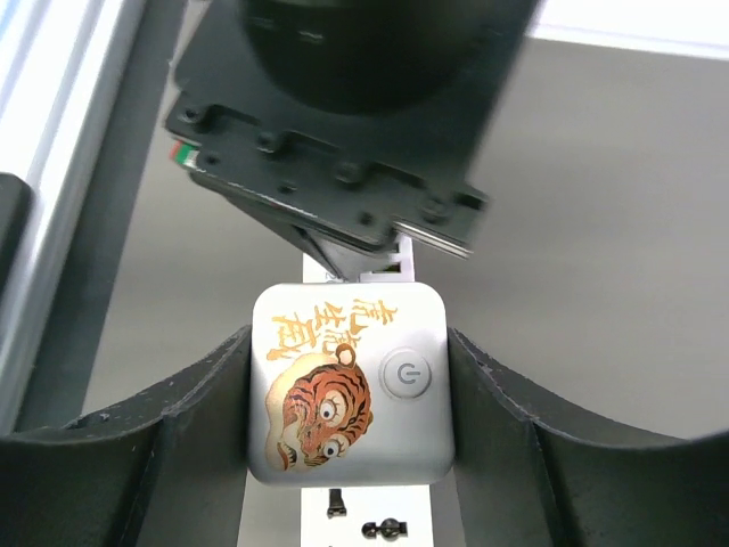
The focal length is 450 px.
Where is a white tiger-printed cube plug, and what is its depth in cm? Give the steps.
Position in the image: (350, 409)
Edges: (349, 284), (351, 486)
Span in the image = √((351 - 349)² + (486 - 284)²) = 202 px
Physical span ≈ 5.5 cm
Depth = focal length × physical span / span in the image = 450 × 5.5 / 202 = 12.3 cm
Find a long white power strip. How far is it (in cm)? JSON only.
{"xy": [406, 504], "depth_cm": 18.1}
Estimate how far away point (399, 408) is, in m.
0.121
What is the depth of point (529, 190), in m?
0.248
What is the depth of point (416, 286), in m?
0.133
